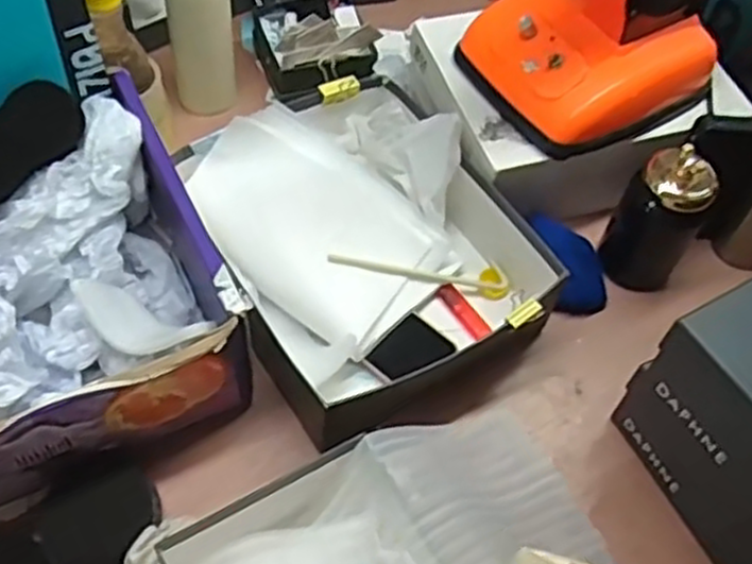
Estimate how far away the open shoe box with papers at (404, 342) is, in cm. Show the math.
Edge pixels: (302, 112), (473, 375)
True size ≈ 29.8 cm
Apparent size = √((473 - 302)² + (375 - 112)²) = 314 px
Focal length ≈ 820 px
Depth = focal length · true size / apparent size = 820 · 29.8 / 314 = 77.8 cm
